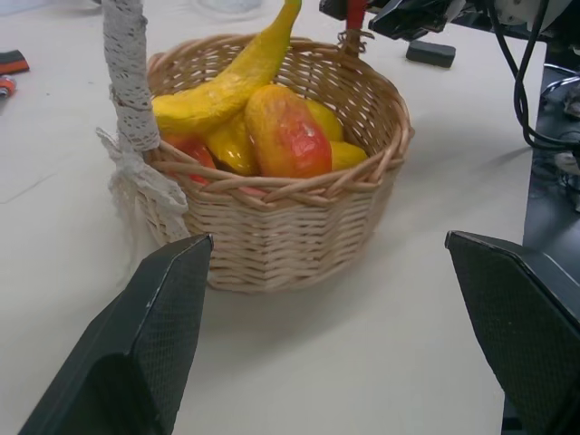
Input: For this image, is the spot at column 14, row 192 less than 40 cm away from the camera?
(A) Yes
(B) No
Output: (A) Yes
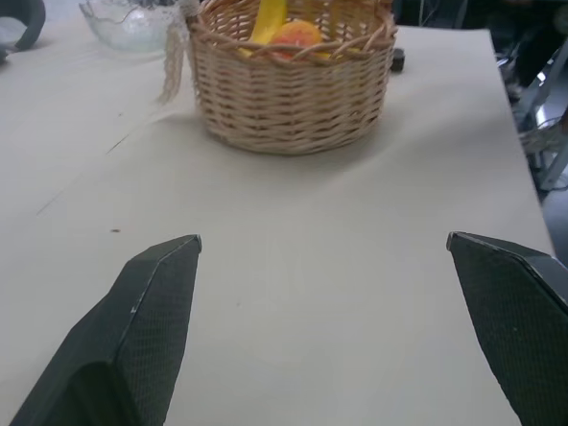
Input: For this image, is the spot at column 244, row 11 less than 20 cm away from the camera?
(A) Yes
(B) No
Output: (B) No
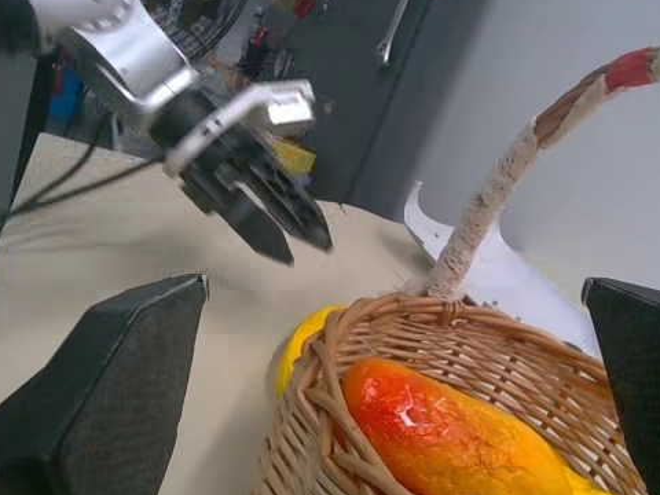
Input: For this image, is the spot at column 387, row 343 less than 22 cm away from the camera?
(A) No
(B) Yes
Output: (A) No
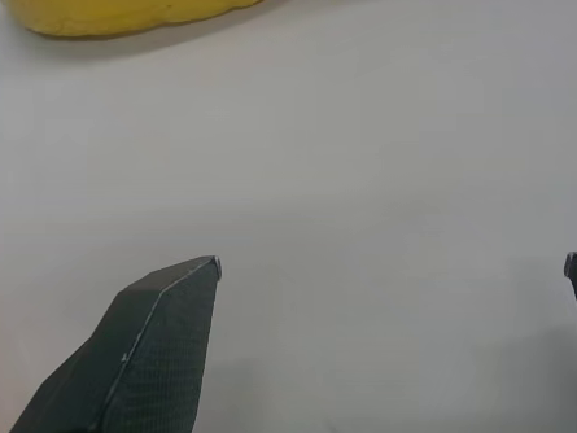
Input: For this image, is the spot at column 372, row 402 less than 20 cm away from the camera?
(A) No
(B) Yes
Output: (B) Yes
